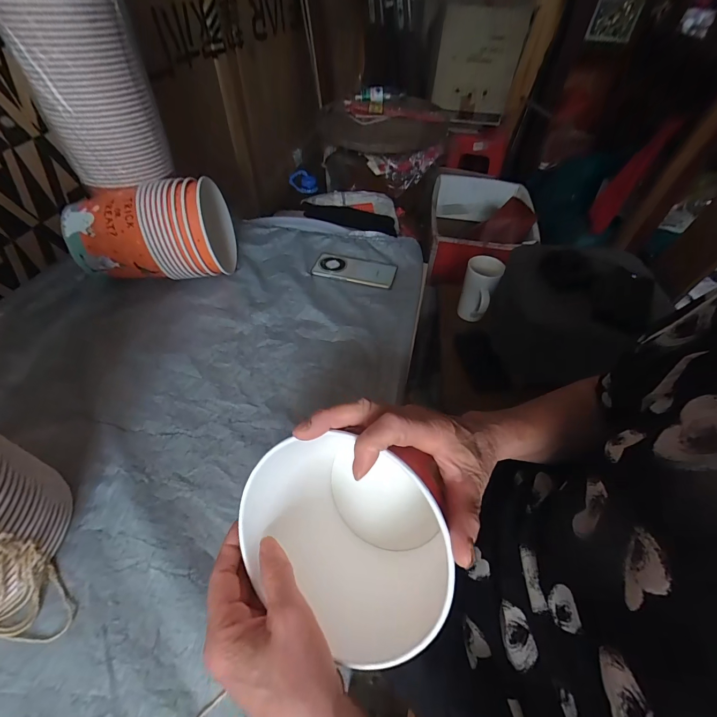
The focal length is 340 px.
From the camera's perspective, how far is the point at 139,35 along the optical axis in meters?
0.701

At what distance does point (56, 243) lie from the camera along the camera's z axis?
2.074 ft

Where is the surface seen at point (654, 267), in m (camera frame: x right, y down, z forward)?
(0.557, -0.172, 0.645)

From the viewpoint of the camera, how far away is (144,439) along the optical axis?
0.432 m

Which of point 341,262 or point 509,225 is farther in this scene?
point 509,225

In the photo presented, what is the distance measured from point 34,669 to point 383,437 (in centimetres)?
37.0

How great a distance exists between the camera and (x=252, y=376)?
0.506 m

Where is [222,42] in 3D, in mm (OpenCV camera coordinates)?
(-328, -763, 827)

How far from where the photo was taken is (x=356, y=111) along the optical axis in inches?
49.79

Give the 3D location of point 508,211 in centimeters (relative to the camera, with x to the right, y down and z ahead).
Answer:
(59.1, -57.8, 135.3)

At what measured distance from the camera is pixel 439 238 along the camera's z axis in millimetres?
1169

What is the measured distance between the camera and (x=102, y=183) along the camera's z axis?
59.7 cm

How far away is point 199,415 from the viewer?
0.460 metres

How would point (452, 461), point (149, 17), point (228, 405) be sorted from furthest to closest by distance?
point (149, 17)
point (228, 405)
point (452, 461)

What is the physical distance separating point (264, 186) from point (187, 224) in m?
0.739

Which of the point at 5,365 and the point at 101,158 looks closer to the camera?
the point at 5,365

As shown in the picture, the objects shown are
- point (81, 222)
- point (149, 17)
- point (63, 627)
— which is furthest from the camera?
point (149, 17)

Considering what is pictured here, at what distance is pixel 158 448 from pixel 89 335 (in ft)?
0.848

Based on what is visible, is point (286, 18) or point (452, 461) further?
point (286, 18)

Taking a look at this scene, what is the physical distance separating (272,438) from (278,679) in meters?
0.260

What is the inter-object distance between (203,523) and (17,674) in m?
0.170

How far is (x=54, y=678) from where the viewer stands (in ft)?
0.953

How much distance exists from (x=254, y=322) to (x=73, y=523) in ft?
1.121
